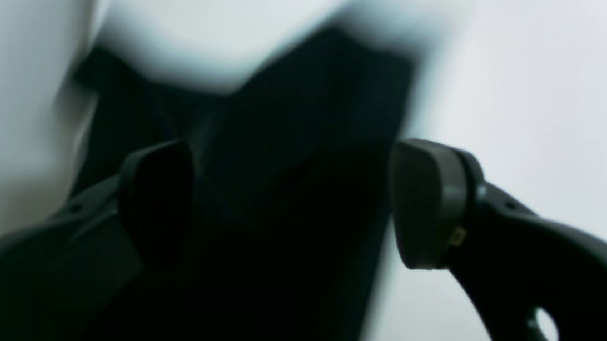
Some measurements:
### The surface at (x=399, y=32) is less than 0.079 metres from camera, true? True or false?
False.

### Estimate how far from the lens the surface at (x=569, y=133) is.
About 16 centimetres.

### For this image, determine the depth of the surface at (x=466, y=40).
About 18 centimetres.

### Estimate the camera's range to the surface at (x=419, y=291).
About 17 centimetres.

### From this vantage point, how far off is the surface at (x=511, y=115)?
About 17 centimetres.

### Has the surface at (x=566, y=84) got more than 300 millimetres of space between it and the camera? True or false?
False.

